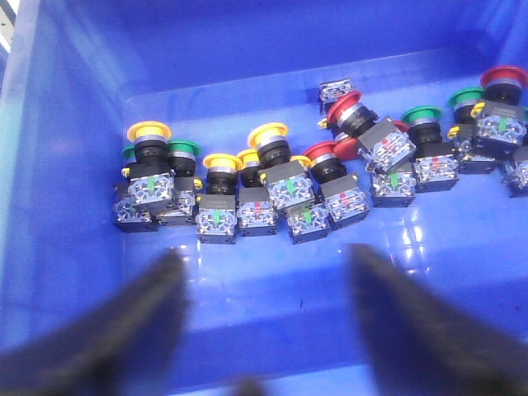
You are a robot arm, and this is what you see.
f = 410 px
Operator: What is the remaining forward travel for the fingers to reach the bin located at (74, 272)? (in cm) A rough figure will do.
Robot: 14 cm
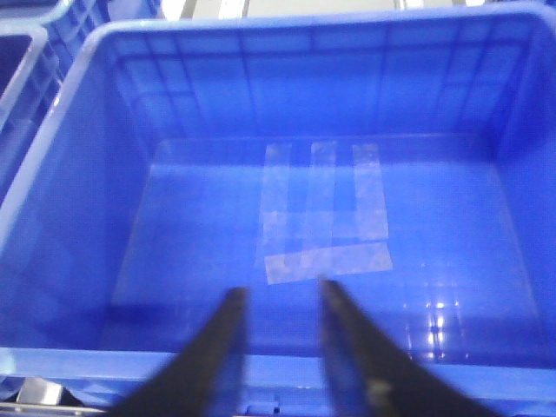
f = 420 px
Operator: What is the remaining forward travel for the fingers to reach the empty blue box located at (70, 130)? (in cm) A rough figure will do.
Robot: 25 cm
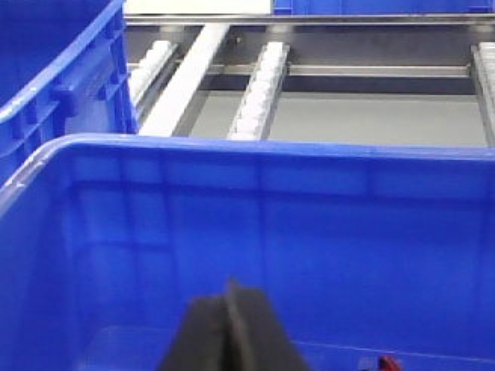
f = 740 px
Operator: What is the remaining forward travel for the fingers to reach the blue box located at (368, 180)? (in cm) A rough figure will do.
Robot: 31 cm
